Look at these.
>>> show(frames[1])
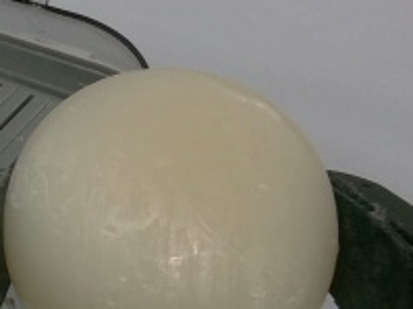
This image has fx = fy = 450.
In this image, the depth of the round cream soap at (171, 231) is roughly 3.0 inches.
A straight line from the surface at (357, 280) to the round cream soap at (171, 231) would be 1.4 inches long.
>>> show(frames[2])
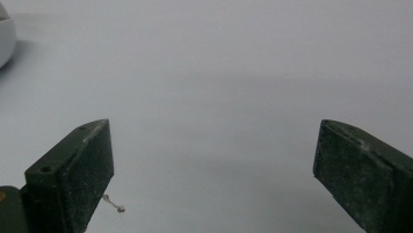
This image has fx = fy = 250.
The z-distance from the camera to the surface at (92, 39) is 8.8 inches.
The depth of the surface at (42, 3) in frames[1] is 6.3 inches.
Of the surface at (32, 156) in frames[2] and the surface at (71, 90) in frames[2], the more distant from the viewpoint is the surface at (71, 90) in frames[2].
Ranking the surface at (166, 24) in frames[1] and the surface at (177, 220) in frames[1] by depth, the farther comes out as the surface at (166, 24) in frames[1].
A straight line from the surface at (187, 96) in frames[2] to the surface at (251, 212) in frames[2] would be 3.2 inches long.
